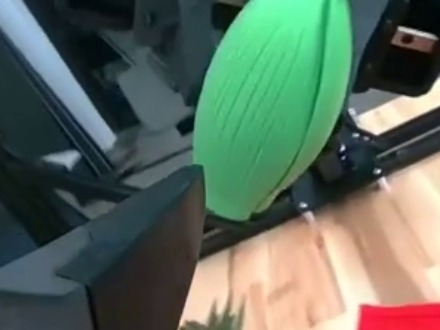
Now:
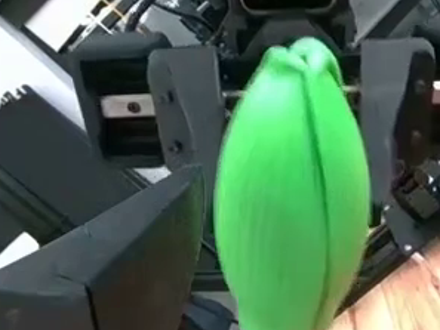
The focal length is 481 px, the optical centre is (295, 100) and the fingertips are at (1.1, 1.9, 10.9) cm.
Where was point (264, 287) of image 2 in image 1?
[240, 153]
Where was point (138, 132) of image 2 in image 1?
out of view
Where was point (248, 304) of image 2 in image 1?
[214, 165]
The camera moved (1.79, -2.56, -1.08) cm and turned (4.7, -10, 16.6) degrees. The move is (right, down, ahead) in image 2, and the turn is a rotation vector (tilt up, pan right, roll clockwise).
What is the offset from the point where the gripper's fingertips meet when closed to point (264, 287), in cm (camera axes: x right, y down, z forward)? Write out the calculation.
Match in image 1: (240, 153)
Lens distortion: small
With the camera's turn undone = (240, 153) rotated by (-4.7, 10, -16.6) degrees = (346, 194)
Disparity in y = 194 − 287 = -93 px
Pixels from centre = 194 − 100 = 94 px
Depth = (focal length × move down − pixels from centre × move ahead) / disparity = (481 × (-2.56) − 94 × (-1.08)) / (-93) = (-1231.36 − (-101.52)) / (-93) = -1129.84 / (-93) = 12.1 cm
Right of the camera = (x − centre x) × depth / focal length = (264 − 295) × 12.1 / 481 = -0.8 cm
Down from the camera = (y − centre y) × depth / focal length = (287 − 100) × 12.1 / 481 = 4.7 cm
Offset = (right, down, depth) − fingertips = (-0.8, 4.7, 12.1) − (1.1, 1.9, 10.9) = (-1.9, 2.8, 1.2) cm
Would the fingertips close on that exact spot? no
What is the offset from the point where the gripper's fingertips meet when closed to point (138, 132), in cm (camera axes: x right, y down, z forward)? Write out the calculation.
Match in image 1: out of view, so can't triangulate
Estimated depth ≈ 20.2 cm
Right of the camera = (x − centre x) × depth / focal length = (138 − 295) × 20.2 / 481 = -6.6 cm
Down from the camera = (y − centre y) × depth / focal length = (132 − 100) × 20.2 / 481 = 1.3 cm
Offset = (right, down, depth) − fingertips = (-6.6, 1.3, 20.2) − (1.1, 1.9, 10.9) = (-7.7, -0.6, 9.3) cm
Would the fingertips close on that exact spot? no
